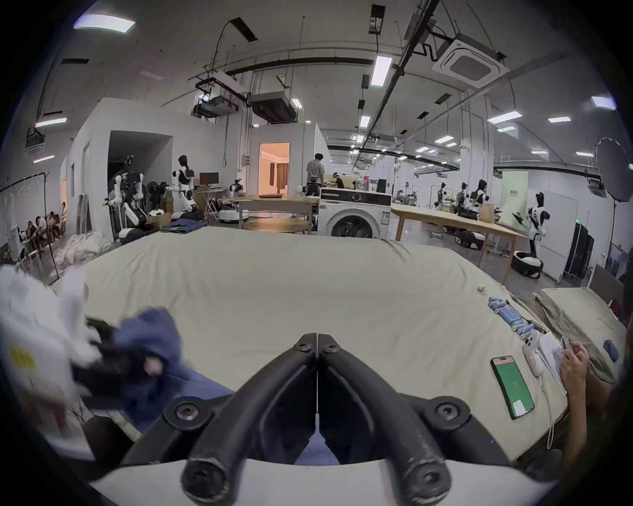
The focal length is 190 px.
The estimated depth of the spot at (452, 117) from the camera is 15.6 ft.
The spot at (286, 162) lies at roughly 21.0 ft from the camera.
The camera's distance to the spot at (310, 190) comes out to 9.3 ft.
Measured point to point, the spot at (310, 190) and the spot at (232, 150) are 14.4 ft apart.
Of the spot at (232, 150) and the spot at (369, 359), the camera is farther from the spot at (232, 150).
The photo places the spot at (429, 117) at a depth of 21.0 ft.
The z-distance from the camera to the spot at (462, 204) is 13.5 ft.
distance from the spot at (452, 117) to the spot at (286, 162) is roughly 22.9 ft
